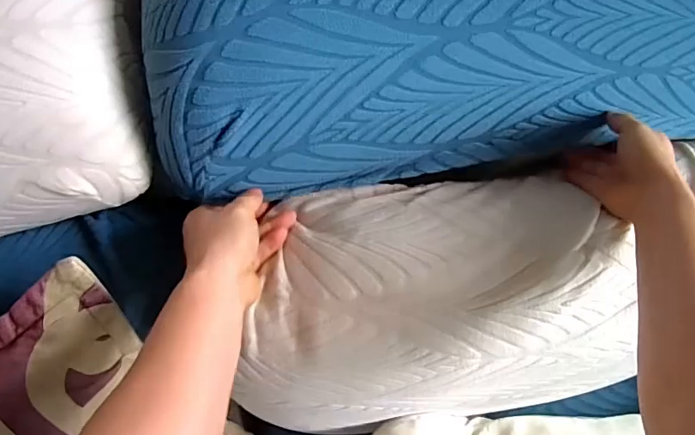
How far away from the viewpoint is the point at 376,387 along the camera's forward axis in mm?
446

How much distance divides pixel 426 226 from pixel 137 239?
0.276m

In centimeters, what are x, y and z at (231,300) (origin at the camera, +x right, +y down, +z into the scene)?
(-8.1, 5.7, 36.0)

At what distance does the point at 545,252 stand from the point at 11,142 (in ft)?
1.441

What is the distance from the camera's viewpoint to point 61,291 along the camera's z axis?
1.243 feet

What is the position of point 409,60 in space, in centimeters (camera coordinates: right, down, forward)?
(4.6, -11.9, 38.6)

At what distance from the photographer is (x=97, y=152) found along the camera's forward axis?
401 millimetres

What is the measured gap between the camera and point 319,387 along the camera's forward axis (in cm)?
44.2

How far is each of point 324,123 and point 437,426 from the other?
0.346m

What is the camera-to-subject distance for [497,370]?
0.449 m

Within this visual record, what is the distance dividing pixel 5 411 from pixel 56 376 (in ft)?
0.212

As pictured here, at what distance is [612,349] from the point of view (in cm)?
46.0

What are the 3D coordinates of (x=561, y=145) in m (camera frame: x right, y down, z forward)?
(0.198, -0.071, 0.463)

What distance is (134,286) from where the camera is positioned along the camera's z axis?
48.6 centimetres

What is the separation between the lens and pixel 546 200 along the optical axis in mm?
440

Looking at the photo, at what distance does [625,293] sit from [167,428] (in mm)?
379

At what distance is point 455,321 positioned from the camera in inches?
16.20

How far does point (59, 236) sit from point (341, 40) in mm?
342
